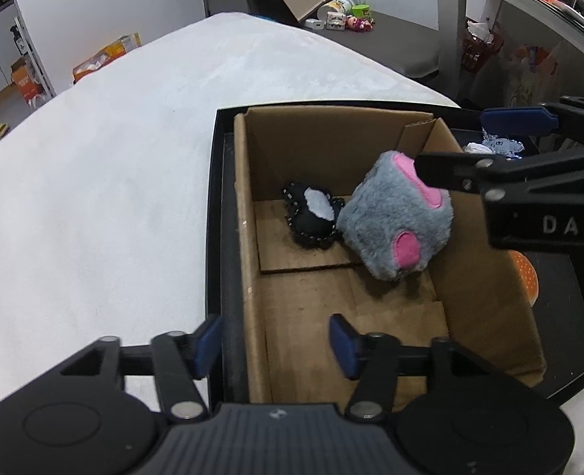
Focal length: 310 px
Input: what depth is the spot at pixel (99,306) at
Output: It's 221 millimeters away.
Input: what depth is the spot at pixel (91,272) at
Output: It's 237 millimeters away.
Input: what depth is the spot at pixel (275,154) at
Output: It's 225 millimeters away.
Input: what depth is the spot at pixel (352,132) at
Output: It's 216 millimeters away.
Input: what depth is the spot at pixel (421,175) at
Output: It's 146 millimeters away.
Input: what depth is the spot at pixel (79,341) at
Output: It's 202 millimeters away.
